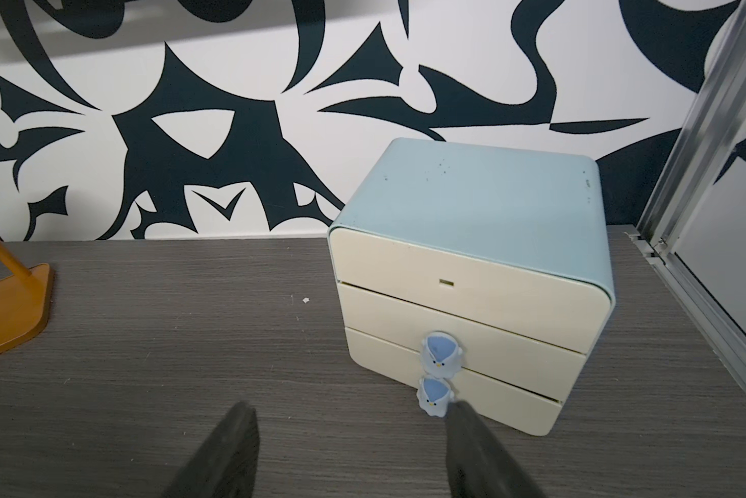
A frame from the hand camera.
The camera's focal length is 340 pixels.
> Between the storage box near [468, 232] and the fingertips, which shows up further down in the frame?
the fingertips
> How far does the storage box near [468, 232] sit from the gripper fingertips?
14.8cm
